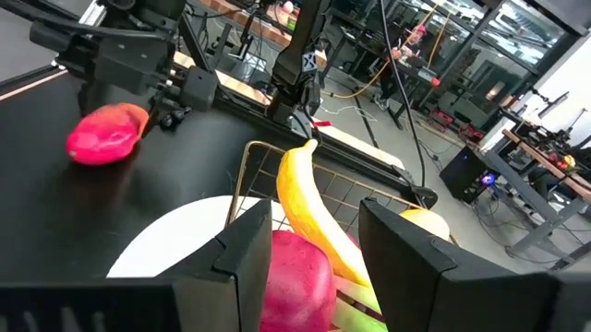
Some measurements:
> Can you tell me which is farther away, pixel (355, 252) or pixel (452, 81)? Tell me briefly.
Probably pixel (452, 81).
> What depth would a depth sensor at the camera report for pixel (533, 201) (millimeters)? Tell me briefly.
Pixel (533, 201) sits about 2895 mm away.
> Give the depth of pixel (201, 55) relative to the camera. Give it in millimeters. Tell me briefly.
Looks like 560 mm.
